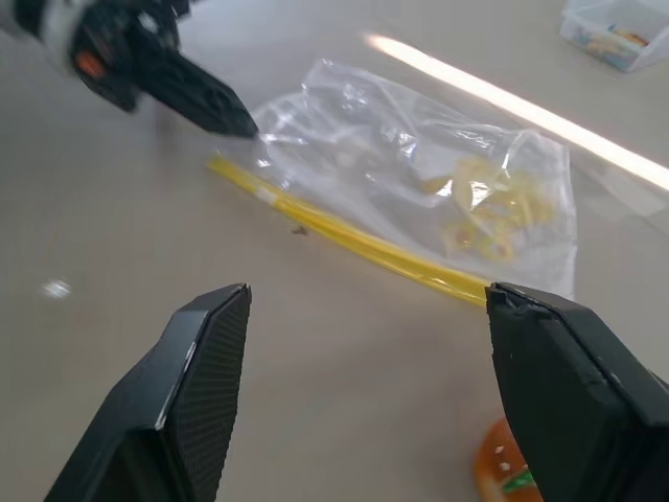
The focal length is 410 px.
(1) What is the Euclidean distance between the spot at (511, 317) and the spot at (440, 130)? Use centimeters. Leave out the unit.
Solution: 24.8
(2) What is the Euclidean distance between the spot at (422, 119) and the spot at (421, 179)? Use centimeters. Leave out the unit.
Solution: 6.9
(3) What is the Euclidean distance between the spot at (518, 433) and the spot at (281, 233)? Use centimeters. Leave out the unit.
Solution: 16.6
(4) I need to know which is nearer the camera, the spot at (511, 317) or the spot at (281, 233).
Solution: spot at (511, 317)
(5) In this image, is the spot at (422, 119) over 20 centimeters away from the camera? Reply YES or NO.
Solution: YES
